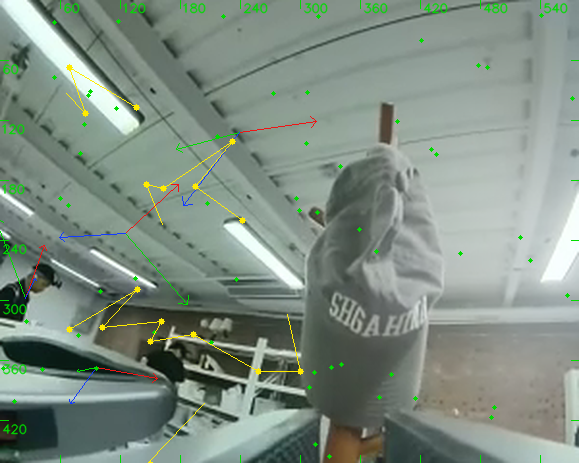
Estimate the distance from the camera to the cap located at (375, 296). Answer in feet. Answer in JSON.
{"estimate_ft": 0.6}
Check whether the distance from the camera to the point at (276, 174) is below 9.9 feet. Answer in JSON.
{"estimate": true}
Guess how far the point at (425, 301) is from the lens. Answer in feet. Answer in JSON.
{"estimate_ft": 0.7}
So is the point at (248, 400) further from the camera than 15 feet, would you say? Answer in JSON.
{"estimate": false}
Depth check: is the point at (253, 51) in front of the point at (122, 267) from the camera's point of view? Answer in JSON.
{"estimate": true}
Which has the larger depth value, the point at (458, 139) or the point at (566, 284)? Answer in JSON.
{"estimate": "point at (566, 284)"}
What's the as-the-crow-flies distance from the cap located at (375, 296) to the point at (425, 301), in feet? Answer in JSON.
{"estimate_ft": 0.2}
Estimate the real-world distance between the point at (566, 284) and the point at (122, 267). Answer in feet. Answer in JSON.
{"estimate_ft": 17.9}
